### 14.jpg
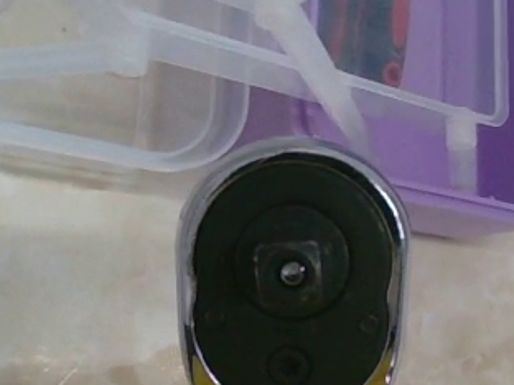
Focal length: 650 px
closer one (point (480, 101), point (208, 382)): Point (208, 382)
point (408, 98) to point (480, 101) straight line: 30 millimeters
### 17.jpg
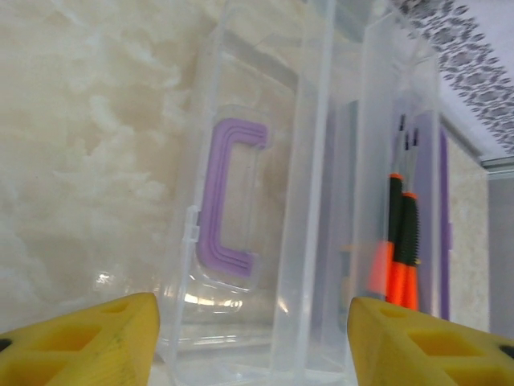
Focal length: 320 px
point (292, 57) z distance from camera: 328 millimeters
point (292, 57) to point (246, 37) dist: 61 millimeters
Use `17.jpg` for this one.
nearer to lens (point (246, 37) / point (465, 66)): Point (246, 37)
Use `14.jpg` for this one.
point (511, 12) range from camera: 340 millimeters
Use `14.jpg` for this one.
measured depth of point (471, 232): 287 millimeters
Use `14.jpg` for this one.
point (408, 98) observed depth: 184 millimeters
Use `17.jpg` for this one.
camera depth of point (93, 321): 72 millimeters
